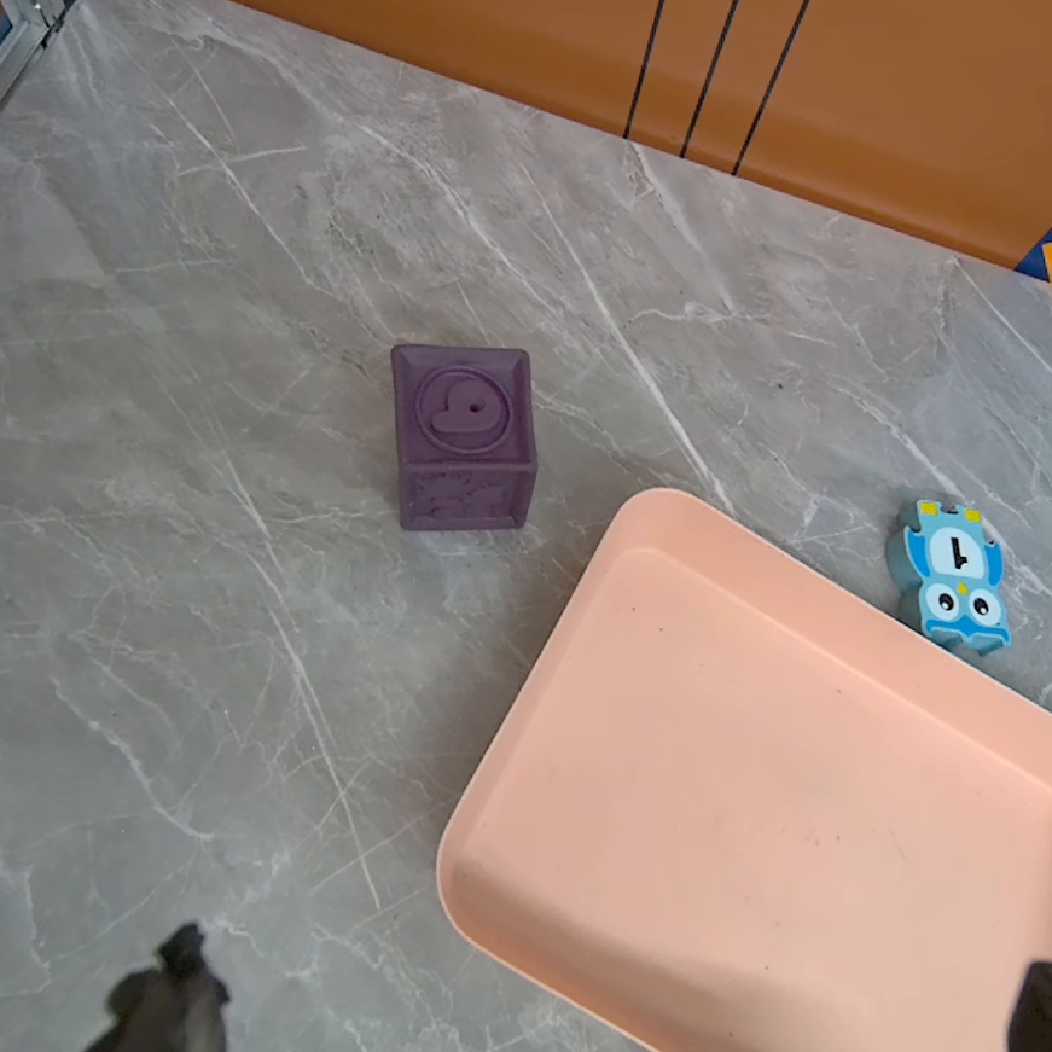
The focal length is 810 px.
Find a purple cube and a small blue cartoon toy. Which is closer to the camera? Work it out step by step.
Purple cube: pixel (460, 393), depth ≈ 32.8 cm
Small blue cartoon toy: pixel (943, 553), depth ≈ 39.5 cm
Compare the depths: 32.8 < 39.5
Closer to the camera: purple cube
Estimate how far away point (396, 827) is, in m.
0.310
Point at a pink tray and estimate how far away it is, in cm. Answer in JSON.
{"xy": [783, 836], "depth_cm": 34.3}
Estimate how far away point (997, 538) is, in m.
0.431
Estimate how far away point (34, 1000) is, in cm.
26.5
